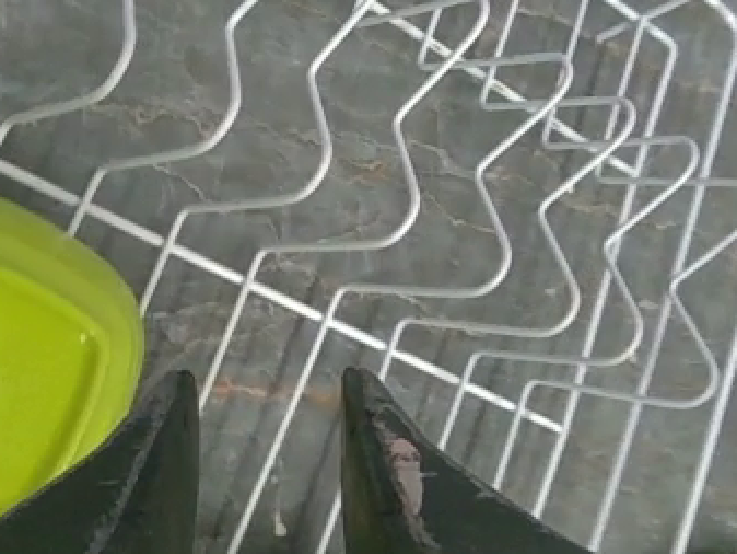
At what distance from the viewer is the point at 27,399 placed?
0.735 ft

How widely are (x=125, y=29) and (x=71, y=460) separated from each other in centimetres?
15.3

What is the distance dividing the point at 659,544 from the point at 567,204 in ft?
0.509

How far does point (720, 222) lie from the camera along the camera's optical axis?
45.3 centimetres

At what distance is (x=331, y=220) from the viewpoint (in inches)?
13.80

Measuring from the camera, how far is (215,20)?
1.080 ft

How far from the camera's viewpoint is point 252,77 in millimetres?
336

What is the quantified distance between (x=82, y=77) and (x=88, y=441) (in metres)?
0.132

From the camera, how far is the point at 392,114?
36.5 centimetres

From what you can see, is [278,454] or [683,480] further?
[683,480]

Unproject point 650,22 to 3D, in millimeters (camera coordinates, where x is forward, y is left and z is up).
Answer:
(435, -125, 113)

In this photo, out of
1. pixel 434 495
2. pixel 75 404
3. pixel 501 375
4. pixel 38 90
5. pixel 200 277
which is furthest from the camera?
pixel 501 375

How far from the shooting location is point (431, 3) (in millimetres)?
369

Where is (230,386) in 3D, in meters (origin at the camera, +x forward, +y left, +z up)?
(0.328, 0.049, -0.038)

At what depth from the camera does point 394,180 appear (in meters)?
0.364

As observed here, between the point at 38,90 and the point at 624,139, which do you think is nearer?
the point at 38,90

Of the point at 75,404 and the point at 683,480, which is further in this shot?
the point at 683,480

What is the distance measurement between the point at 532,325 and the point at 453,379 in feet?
0.146

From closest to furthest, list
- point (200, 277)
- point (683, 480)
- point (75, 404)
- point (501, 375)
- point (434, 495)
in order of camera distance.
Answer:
1. point (434, 495)
2. point (75, 404)
3. point (200, 277)
4. point (501, 375)
5. point (683, 480)

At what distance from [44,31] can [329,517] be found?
19.6 cm

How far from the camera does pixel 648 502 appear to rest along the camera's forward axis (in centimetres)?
42.5

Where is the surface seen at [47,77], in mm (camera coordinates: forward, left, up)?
(299, 105, 65)

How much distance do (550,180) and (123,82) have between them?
183 millimetres
